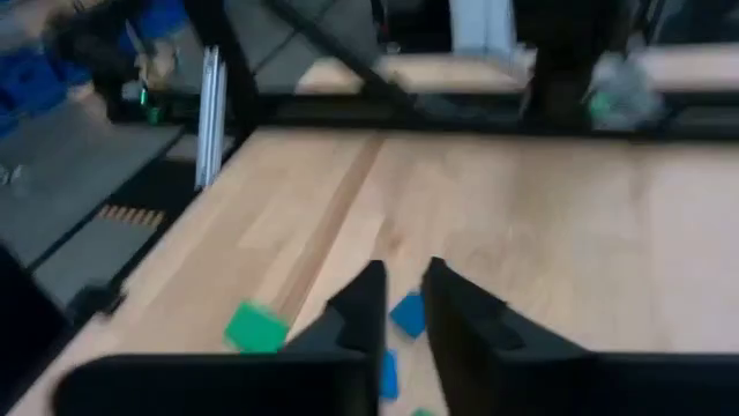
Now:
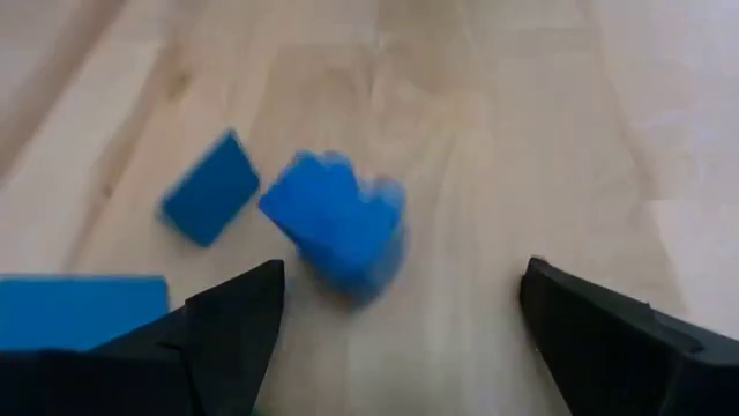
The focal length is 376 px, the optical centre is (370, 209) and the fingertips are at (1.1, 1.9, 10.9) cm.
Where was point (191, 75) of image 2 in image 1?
[400, 240]
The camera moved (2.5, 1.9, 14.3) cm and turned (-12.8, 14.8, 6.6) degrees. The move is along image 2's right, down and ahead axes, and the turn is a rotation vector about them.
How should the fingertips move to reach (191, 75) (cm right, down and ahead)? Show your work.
In image 1: (400, 240)
Lens distortion: small
With the camera's turn undone = (400, 240) rotated by (12.8, -14.8, -6.6) degrees = (300, 157)
Parallax in x = 300 - 191 = 109 px
Pixels from centre = 300 - 370 = -70 px
Depth = (focal length · move right - pixels from centre · move ahead) / parallax = (376 · 2.5 - (-70) · 14.3) / 109 = (940 - (-1001)) / 109 = 1941 / 109 = 17.8 cm
Right of the camera = (x - centre x) · depth / focal length = (191 - 370) · 17.8 / 376 = -8.5 cm
Down from the camera = (y - centre y) · depth / focal length = (75 - 209) · 17.8 / 376 = -6.3 cm
Offset = (right, down, depth) - fingertips = (-8.5, -6.3, 17.8) - (1.1, 1.9, 10.9) = (-9.6, -8.2, 6.9) cm
Would closing now pinch that exact spot? no
